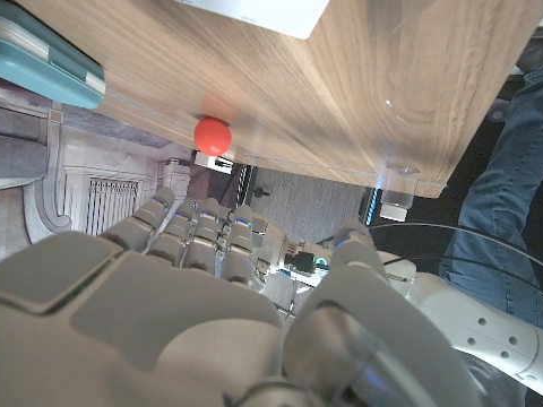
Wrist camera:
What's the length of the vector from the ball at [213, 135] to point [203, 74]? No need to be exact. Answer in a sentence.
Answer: The Euclidean distance from the ball at [213, 135] to point [203, 74] measures 0.14 metres.
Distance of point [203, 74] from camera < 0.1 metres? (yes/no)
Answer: no
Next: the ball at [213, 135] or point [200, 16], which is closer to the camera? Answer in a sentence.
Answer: In the comparison between the ball at [213, 135] and point [200, 16], the closer to the camera is point [200, 16].
